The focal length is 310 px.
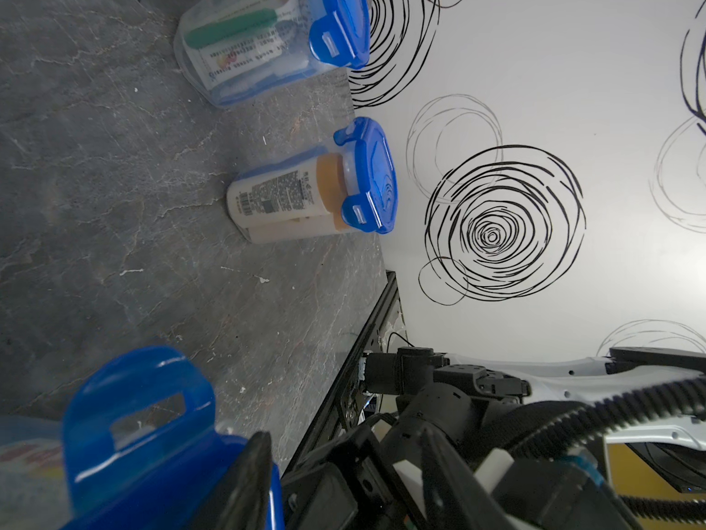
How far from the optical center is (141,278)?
209 millimetres

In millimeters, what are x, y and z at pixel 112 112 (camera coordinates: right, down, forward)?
(-162, -96, 201)

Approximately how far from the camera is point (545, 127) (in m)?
0.582

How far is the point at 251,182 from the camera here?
10.78 inches

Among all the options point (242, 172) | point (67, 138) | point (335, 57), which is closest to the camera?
point (67, 138)

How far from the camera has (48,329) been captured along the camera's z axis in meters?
0.161

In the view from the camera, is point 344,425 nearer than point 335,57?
No

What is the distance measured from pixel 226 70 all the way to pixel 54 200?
15.3 centimetres

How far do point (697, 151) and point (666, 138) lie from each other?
2.03 inches

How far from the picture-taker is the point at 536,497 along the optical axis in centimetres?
9.4

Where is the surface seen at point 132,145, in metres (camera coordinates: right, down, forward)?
(-0.155, -0.079, 0.211)

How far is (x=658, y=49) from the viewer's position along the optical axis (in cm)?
50.4

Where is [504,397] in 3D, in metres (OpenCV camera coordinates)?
(0.123, 0.101, 0.253)

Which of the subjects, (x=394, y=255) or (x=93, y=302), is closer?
(x=93, y=302)

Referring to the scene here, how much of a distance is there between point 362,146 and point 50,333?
0.713 ft

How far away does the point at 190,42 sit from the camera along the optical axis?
24.1 cm

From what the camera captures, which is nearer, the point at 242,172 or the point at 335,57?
the point at 335,57

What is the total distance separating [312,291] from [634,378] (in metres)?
0.342

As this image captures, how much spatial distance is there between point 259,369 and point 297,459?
12.2 cm

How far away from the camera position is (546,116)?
57.7cm

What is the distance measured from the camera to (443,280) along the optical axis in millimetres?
749

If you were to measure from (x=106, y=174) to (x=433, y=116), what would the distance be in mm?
594

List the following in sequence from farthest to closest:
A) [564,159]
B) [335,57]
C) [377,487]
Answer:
[564,159]
[335,57]
[377,487]
